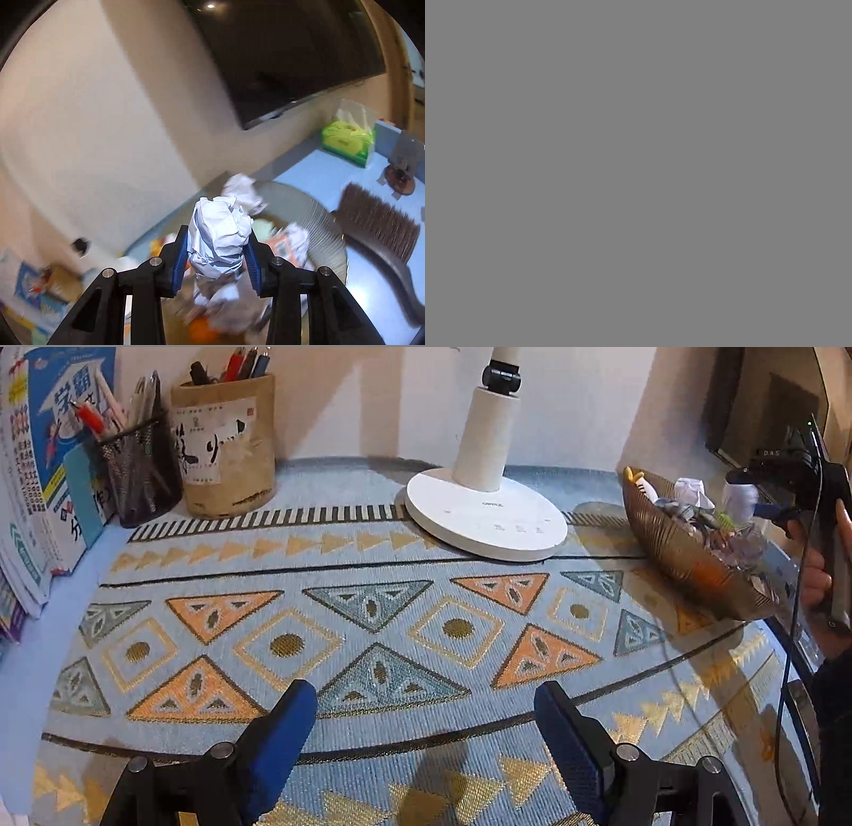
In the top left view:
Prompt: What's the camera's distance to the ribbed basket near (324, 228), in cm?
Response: Approx. 21.0 centimeters

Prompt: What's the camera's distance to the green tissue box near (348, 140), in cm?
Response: Approx. 26.7 centimeters

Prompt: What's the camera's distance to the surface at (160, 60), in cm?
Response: Approx. 20.4 centimeters

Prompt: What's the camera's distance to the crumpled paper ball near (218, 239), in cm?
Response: Approx. 9.8 centimeters

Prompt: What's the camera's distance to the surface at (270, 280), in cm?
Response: Approx. 6.6 centimeters

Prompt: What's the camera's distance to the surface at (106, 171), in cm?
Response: Approx. 25.6 centimeters

